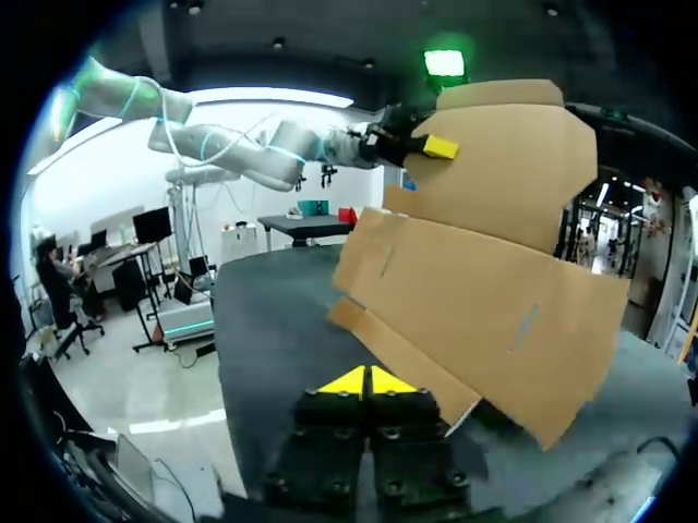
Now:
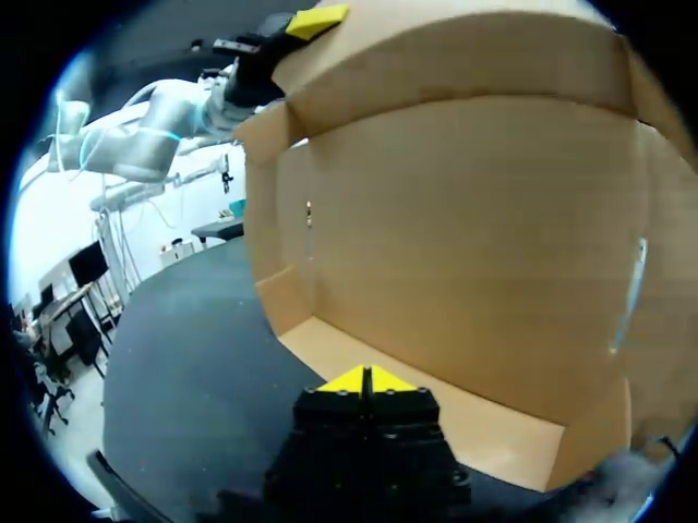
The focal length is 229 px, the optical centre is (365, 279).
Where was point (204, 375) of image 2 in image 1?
[308, 342]
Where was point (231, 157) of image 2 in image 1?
hidden
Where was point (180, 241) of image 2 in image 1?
[244, 224]
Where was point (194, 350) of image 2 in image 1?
[298, 328]
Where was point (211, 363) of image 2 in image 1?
[311, 337]
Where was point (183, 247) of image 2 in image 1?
[246, 230]
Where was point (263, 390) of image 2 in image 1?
[344, 354]
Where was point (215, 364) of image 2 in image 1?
[314, 338]
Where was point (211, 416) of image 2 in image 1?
[314, 362]
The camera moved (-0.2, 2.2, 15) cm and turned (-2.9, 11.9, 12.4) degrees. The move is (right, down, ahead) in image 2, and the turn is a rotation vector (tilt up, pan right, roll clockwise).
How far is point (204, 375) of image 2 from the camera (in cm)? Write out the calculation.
In image 1: (308, 342)
Lens distortion: too large to triangulate
Depth by eye ≈ 12.1 cm
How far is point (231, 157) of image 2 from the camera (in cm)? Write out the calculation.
In image 1: hidden, so can't triangulate
Depth by eye ≈ 178.3 cm
